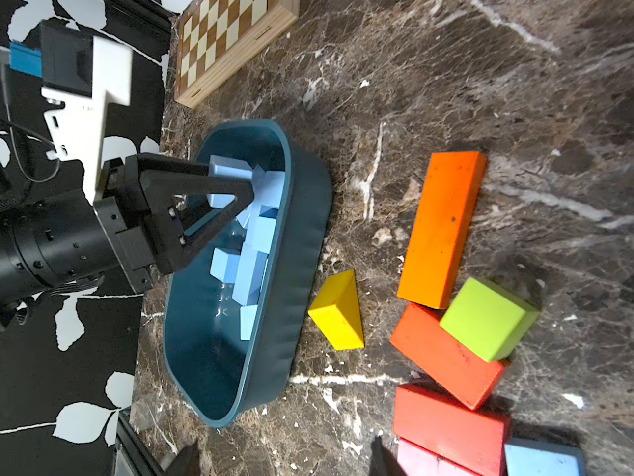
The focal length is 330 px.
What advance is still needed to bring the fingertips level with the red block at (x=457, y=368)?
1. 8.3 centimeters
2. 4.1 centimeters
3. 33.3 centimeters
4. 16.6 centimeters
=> 1
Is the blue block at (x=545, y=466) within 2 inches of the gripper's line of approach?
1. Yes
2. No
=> 2
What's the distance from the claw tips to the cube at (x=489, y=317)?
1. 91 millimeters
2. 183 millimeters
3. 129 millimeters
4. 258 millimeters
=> 3
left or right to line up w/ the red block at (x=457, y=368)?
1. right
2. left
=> 1
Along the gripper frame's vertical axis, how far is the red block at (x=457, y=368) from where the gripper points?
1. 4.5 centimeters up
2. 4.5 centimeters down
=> 2
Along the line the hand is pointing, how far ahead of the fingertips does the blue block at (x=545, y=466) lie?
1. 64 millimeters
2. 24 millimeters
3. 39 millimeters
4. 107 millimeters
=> 3
